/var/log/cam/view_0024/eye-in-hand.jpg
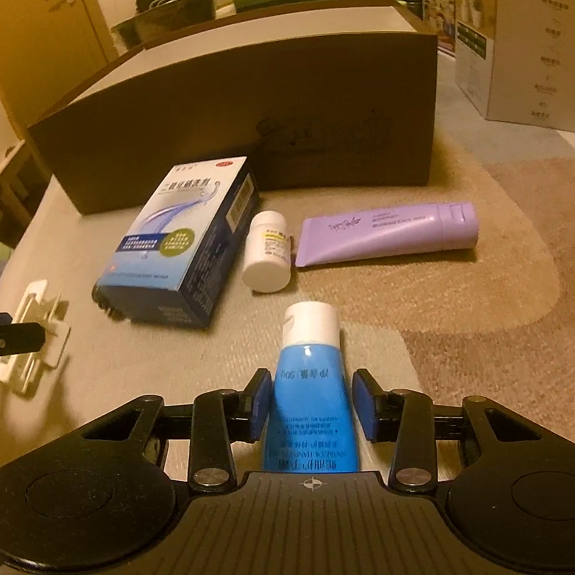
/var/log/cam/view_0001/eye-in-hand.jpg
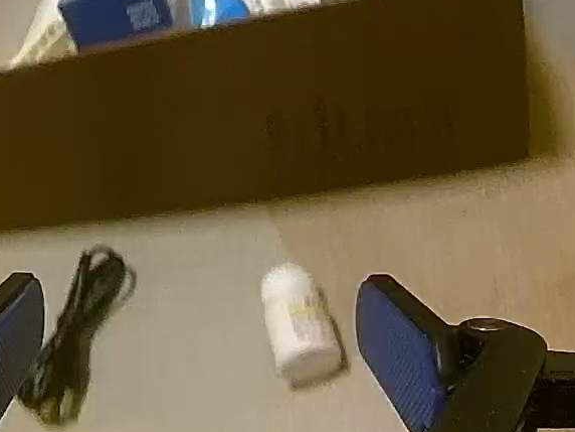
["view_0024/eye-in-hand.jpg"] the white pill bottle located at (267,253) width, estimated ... 2.6 cm
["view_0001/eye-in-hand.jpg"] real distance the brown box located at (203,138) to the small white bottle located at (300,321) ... 10.0 cm
